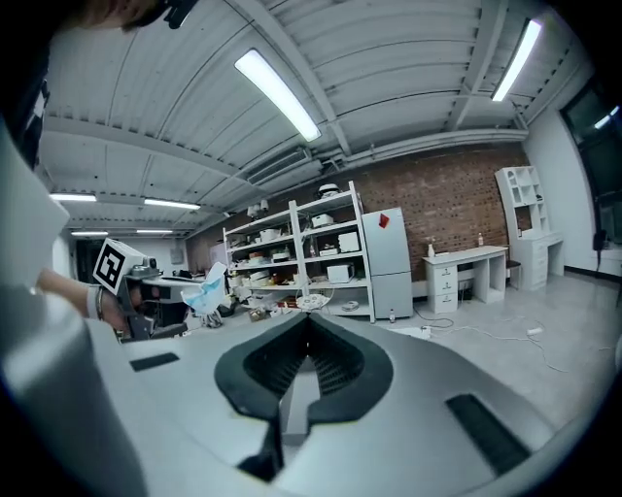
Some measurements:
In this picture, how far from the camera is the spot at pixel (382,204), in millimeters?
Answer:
~2346 mm
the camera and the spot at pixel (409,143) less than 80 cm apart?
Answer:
No
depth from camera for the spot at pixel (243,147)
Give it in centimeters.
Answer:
~194.8 cm
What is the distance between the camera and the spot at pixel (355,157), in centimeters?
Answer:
~211.6 cm
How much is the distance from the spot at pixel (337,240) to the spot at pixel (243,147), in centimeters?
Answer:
~225.5 cm
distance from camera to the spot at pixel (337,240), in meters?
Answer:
~2.672 m
